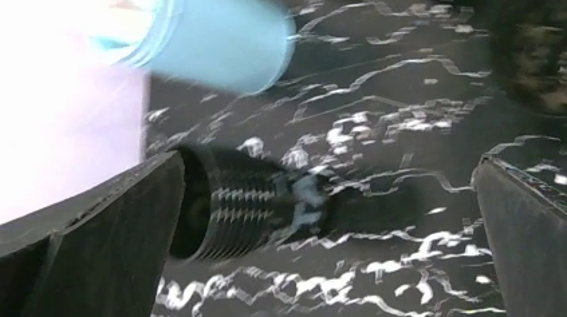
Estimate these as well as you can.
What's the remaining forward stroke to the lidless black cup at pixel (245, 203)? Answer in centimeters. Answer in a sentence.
Measured along the approach axis, the fingertips are short of the lidless black cup at pixel (245, 203) by 10.3 centimeters.
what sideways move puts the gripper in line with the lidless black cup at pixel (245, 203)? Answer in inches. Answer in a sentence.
The left-right offset of the lidless black cup at pixel (245, 203) with respect to the end effector is 2.4 inches to the left.
